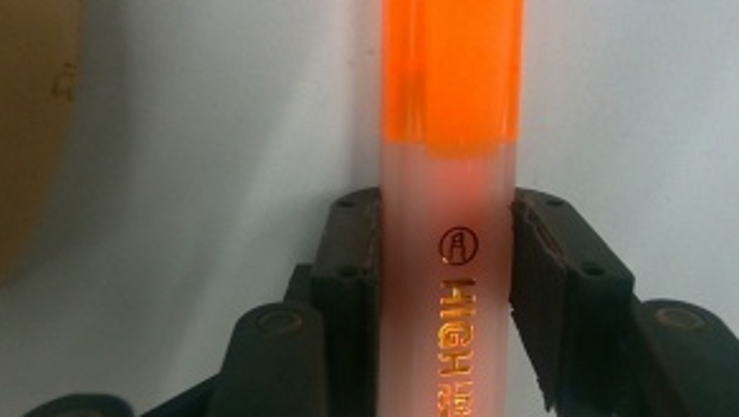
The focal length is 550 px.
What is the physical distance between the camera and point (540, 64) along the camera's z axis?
10.4 cm

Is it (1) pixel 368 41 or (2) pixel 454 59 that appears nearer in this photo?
(2) pixel 454 59

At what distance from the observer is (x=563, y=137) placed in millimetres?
108

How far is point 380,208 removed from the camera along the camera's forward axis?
86mm

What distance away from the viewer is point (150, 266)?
0.102 metres

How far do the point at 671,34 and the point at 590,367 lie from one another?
7.4 cm

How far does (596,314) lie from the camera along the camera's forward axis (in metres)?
0.068

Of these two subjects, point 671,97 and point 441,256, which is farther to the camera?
point 671,97

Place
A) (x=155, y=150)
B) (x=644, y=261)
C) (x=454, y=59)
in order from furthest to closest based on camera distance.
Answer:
1. (x=644, y=261)
2. (x=155, y=150)
3. (x=454, y=59)

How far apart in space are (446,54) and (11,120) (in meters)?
0.056

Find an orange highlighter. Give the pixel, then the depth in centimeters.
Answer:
(451,155), 7.8 centimeters

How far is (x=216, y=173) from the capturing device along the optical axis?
100 mm

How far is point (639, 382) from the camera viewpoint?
6.2cm

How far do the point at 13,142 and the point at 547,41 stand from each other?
3.48 inches

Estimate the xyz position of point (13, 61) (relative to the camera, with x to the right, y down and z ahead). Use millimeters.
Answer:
(-42, -17, 67)

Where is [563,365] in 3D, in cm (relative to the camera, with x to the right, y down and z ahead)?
(2.5, 2.1, 7.1)

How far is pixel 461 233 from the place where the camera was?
3.22 inches
